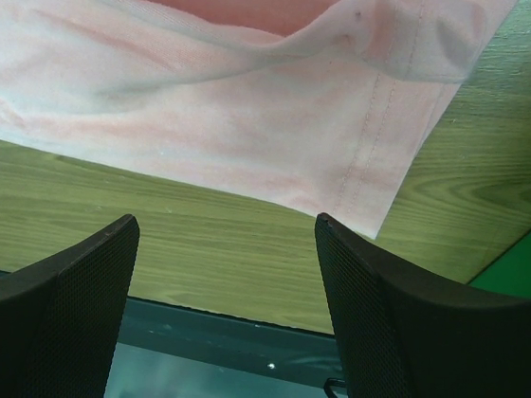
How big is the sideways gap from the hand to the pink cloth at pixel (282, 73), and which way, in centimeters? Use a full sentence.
To line the gripper up with the pink cloth at pixel (282, 73), it needs to move 2.5 centimeters to the right.
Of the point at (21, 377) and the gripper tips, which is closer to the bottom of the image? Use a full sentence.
The point at (21, 377) is nearer the bottom of the image than the gripper tips.
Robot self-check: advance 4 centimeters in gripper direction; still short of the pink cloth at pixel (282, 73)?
yes
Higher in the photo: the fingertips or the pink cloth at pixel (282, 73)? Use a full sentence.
In the photo, the pink cloth at pixel (282, 73) appears higher than the fingertips.
